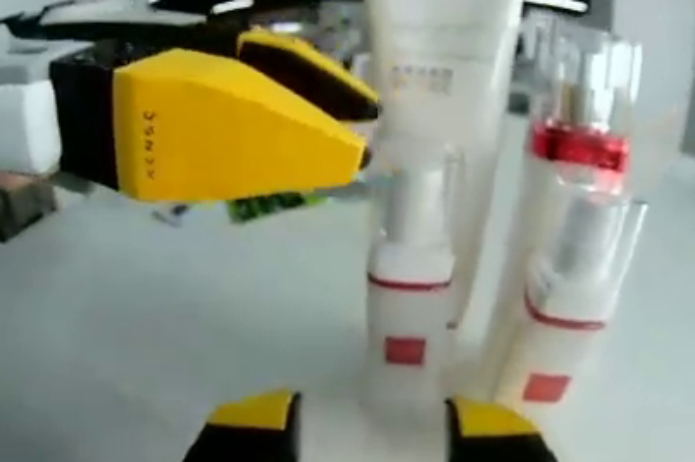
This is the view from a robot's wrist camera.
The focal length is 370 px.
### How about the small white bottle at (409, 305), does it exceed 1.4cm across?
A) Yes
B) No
A) Yes

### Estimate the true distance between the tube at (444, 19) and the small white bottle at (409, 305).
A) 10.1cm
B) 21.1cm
A) 10.1cm

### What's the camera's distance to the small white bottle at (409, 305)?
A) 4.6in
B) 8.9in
A) 4.6in

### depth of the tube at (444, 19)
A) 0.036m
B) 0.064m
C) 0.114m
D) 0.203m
C) 0.114m

